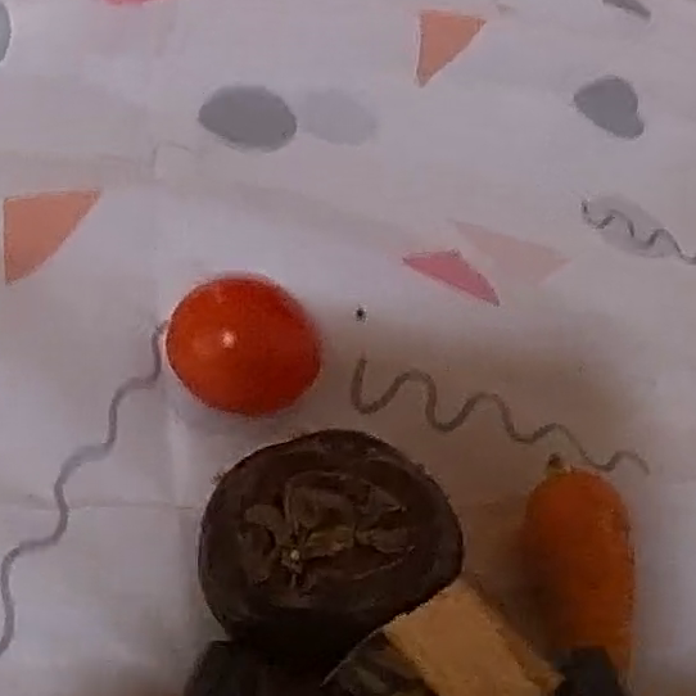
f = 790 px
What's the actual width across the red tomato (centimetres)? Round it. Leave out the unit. 3
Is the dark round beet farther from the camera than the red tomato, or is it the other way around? red tomato
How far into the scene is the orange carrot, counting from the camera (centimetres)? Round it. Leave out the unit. 14
